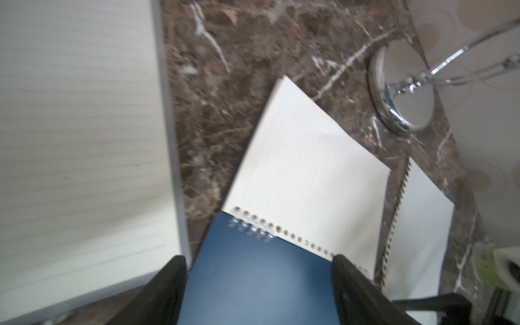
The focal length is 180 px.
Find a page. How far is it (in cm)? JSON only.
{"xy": [309, 182], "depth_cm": 21.4}
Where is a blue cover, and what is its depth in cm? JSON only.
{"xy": [255, 281], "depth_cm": 17.3}
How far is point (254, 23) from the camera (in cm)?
20.7
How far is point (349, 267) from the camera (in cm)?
8.2
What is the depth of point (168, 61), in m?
0.16
